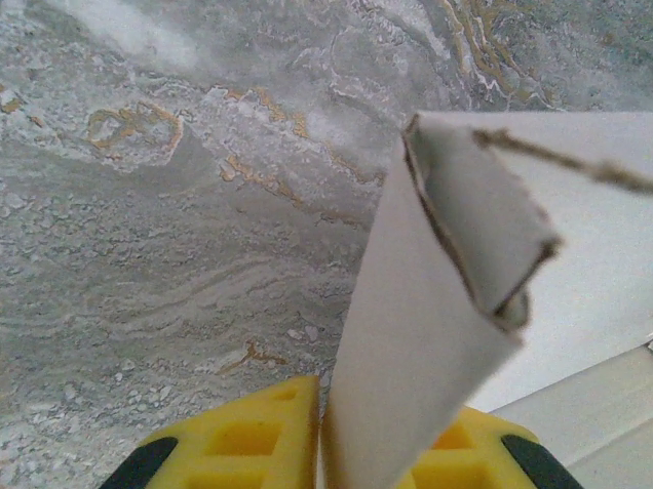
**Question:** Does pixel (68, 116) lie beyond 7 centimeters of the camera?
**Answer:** yep

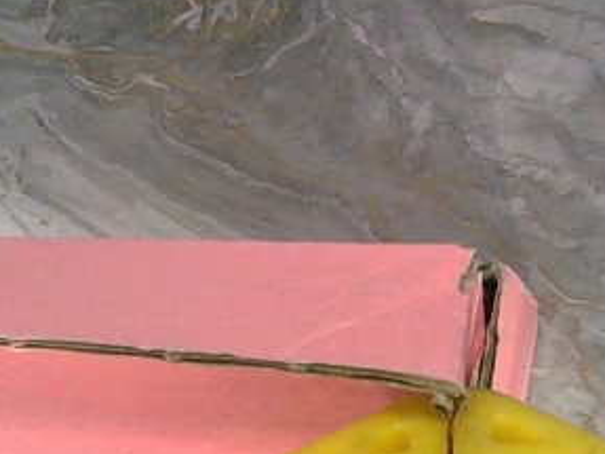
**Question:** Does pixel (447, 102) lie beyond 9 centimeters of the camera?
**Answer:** yep

